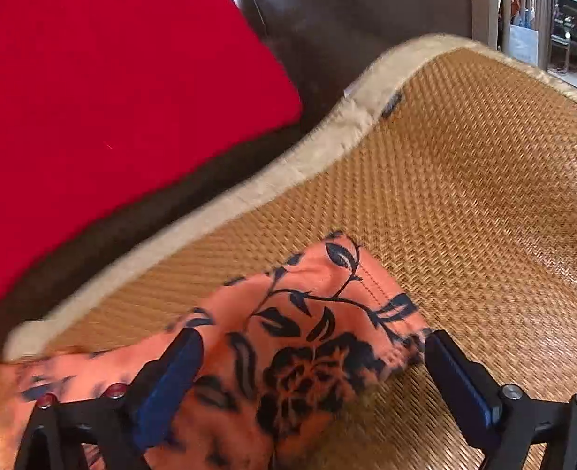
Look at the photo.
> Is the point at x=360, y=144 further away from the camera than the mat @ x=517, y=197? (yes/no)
Yes.
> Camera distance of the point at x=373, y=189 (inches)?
9.3 in.
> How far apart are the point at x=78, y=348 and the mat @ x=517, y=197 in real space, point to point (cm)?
38.7 cm.
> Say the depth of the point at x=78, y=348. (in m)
0.181 m.
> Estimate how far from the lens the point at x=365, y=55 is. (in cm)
33.6 cm.
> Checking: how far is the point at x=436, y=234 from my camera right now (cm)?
19.0 cm.
